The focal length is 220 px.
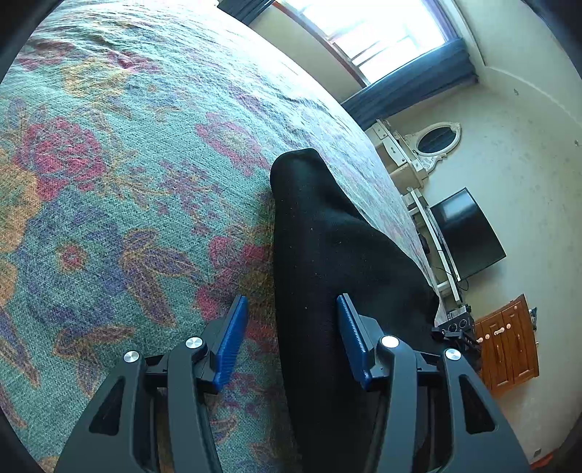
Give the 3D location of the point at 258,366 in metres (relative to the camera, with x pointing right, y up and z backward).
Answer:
(-0.017, -0.063, -0.102)

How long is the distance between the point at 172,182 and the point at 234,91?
0.674 feet

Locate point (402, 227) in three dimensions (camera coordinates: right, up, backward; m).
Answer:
(0.368, 0.055, -0.669)

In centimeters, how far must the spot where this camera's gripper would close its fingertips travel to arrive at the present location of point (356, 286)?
4.5

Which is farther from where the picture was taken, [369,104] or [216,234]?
[369,104]

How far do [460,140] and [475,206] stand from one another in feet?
3.90

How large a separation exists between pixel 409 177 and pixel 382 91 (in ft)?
4.68

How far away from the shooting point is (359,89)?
8.662 ft

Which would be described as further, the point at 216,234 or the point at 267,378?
the point at 216,234

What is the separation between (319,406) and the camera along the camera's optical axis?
0.281ft

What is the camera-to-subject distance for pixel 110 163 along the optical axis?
0.08 metres

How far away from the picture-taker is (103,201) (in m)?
0.08

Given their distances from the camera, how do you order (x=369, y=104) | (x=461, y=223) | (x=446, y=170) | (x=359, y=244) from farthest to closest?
1. (x=369, y=104)
2. (x=446, y=170)
3. (x=461, y=223)
4. (x=359, y=244)

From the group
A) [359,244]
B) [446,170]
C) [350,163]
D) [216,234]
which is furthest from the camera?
[446,170]

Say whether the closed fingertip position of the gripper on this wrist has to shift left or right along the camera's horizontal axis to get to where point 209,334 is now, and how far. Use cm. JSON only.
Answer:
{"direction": "left", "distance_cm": 3.3}

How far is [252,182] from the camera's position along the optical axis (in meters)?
0.17

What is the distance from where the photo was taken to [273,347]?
115mm

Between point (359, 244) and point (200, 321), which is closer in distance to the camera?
point (200, 321)

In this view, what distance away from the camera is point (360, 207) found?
0.37m

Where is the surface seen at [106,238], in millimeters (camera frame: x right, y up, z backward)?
(-81, 3, -73)

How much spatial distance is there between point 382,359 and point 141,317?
0.316 ft

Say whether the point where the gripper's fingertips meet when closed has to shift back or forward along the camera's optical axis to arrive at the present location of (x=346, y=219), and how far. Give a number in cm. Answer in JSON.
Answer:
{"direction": "forward", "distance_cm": 4.1}

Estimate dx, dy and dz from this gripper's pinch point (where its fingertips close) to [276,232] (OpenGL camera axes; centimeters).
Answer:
(-0.9, 4.2, -0.9)

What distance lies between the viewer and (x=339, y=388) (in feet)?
0.30

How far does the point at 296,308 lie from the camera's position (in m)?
0.11

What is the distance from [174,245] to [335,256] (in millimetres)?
96

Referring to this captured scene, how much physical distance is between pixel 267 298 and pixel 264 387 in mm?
53
